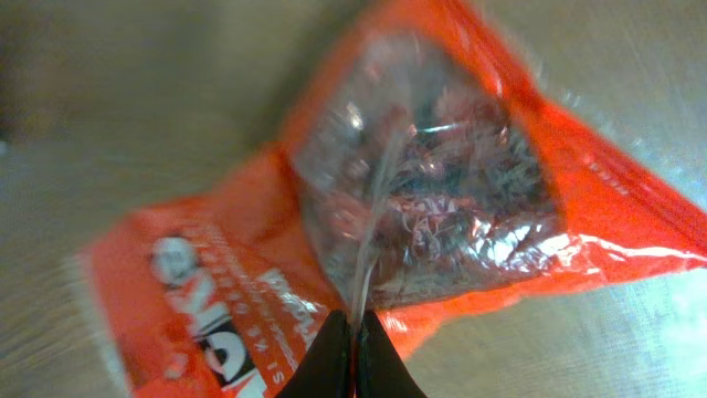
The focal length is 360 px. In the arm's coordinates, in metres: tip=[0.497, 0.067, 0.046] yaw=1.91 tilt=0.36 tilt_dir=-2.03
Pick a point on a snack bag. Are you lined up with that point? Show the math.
Snack bag: pixel (435, 192)
Where the gripper would land: (376, 276)
Gap right in the image ≈ 0.020 m
Gap up in the image ≈ 0.031 m
Image right, in the arm's axes = (cos(yaw), sin(yaw)) = (cos(1.91), sin(1.91)) = (-0.333, 0.943)
Image up, in the arm's axes = (-sin(yaw), cos(yaw)) = (-0.943, -0.333)
Move = gap right * image right + gap up * image up = 0.020 * (-0.333, 0.943) + 0.031 * (-0.943, -0.333) = (-0.036, 0.009) m
New position = tip + move = (0.497, 0.067) + (-0.036, 0.009) = (0.461, 0.076) m
Length of the move = sqrt((-0.036)^2 + 0.009^2) = 0.037 m
Lined up (within 0.02 m)? 0.037 >= 0.02, so no
